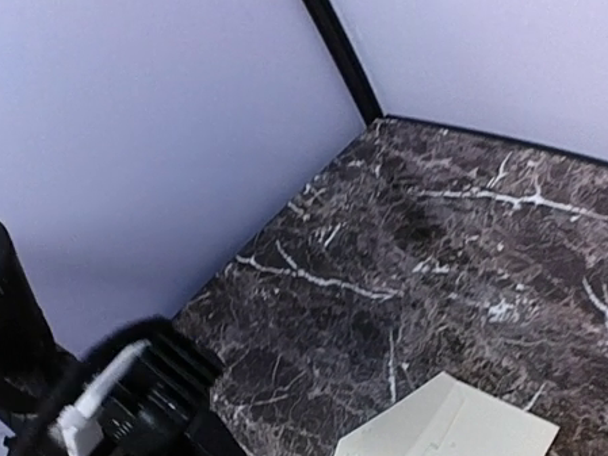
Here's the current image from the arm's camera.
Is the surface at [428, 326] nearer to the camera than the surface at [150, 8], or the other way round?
The surface at [428, 326].

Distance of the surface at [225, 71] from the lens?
~665 mm.

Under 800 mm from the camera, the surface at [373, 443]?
Yes.

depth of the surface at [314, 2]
~703 mm.

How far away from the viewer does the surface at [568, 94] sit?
~498 mm.

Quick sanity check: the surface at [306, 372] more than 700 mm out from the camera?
No.

